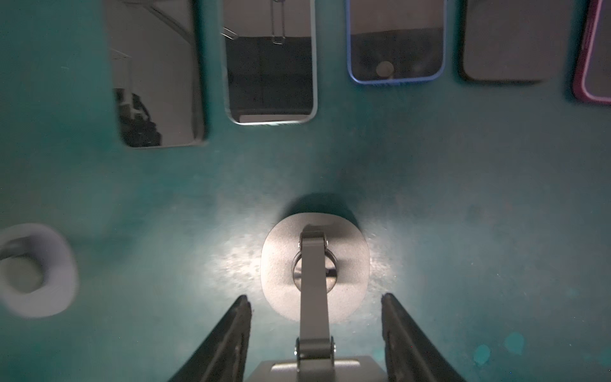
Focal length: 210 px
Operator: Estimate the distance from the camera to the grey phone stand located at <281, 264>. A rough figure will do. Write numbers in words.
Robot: seventeen centimetres
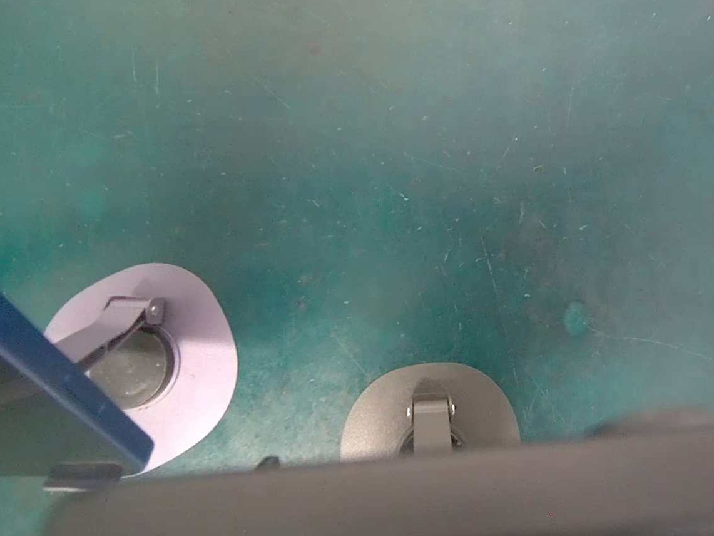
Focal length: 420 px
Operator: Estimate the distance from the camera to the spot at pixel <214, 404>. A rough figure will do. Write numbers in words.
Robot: twenty-one centimetres
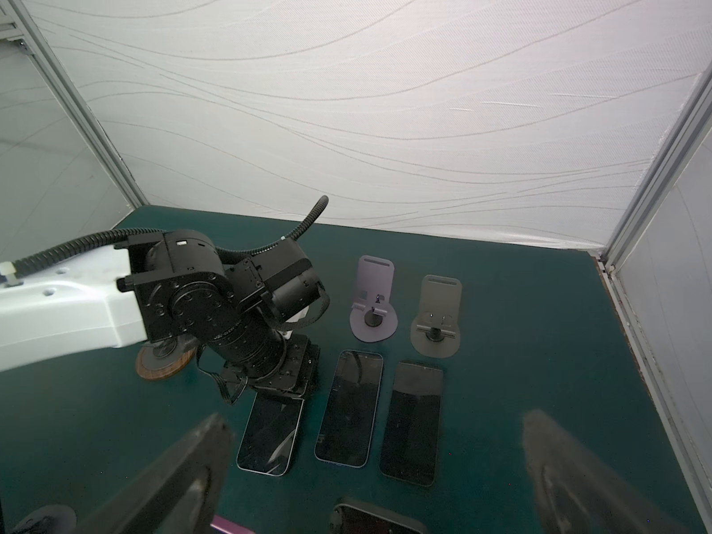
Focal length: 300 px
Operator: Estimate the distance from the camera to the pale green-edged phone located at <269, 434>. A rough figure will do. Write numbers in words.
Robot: forty-two centimetres
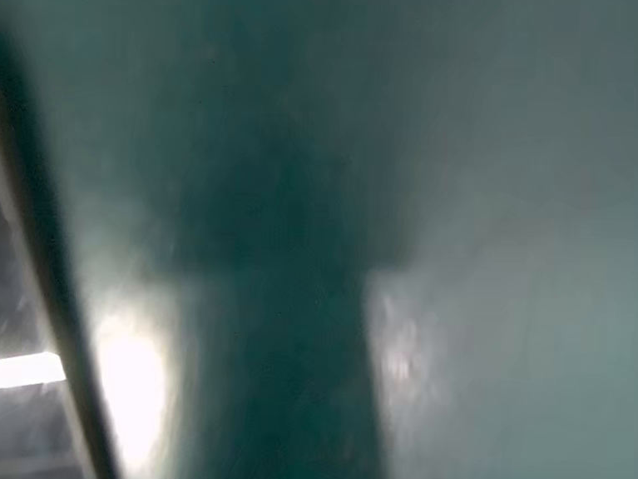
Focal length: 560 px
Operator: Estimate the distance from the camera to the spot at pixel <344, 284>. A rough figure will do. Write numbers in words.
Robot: thirteen centimetres
